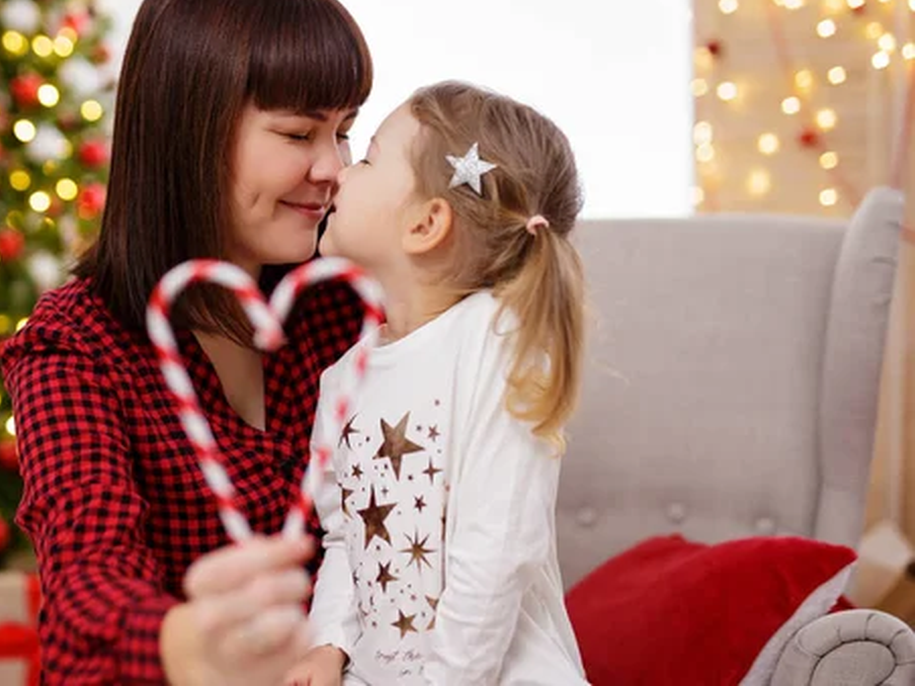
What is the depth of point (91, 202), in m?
3.518
